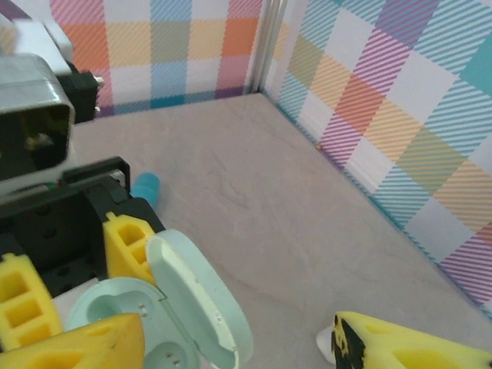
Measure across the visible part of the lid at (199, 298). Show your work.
Actual size ≈ 5.3 cm
Edge pixels: (157, 233), (241, 363)
Apparent size = sqrt((241 - 157)^2 + (363 - 233)^2) = 155 px
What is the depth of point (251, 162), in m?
0.673
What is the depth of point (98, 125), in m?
0.664
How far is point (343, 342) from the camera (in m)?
0.084
